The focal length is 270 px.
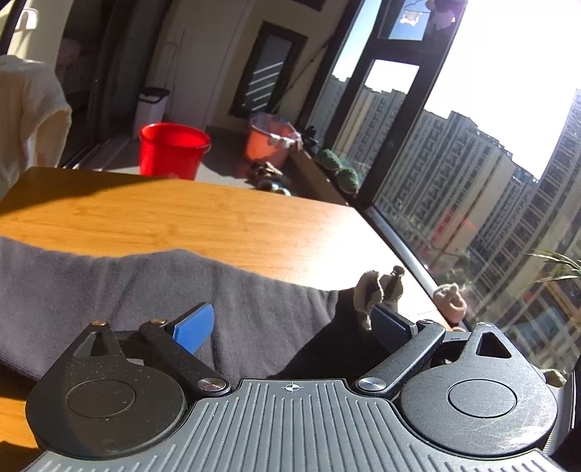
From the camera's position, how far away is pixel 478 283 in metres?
0.88

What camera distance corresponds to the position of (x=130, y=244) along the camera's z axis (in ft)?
0.78

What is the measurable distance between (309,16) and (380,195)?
70.10 inches

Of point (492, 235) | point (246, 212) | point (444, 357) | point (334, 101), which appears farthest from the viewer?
point (334, 101)

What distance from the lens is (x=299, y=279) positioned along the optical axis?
300 mm

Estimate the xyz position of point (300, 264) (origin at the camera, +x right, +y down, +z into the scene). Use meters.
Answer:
(0.011, 0.029, 0.325)

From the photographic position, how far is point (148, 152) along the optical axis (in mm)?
1005

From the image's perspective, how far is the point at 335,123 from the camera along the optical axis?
183.7 centimetres

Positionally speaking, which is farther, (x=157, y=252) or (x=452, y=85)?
(x=452, y=85)

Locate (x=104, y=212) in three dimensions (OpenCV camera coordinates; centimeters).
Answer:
(-21.3, -3.1, 25.6)

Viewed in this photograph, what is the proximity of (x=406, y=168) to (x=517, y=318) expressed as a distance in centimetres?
88.0

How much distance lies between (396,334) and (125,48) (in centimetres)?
178.1

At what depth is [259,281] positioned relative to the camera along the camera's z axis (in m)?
0.27

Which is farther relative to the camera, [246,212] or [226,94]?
[226,94]

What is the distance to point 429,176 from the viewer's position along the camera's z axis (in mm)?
1126

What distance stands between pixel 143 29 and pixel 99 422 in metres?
2.24

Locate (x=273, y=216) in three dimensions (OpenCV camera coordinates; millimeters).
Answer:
(-26, -33, 389)

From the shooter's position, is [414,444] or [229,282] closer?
[414,444]

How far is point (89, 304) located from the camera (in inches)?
6.65

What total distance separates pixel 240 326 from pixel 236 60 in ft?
7.71

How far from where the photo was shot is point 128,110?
5.403ft

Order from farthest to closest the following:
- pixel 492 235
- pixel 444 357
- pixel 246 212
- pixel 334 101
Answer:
pixel 334 101 → pixel 492 235 → pixel 246 212 → pixel 444 357

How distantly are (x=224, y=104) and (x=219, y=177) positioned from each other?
94.6 cm
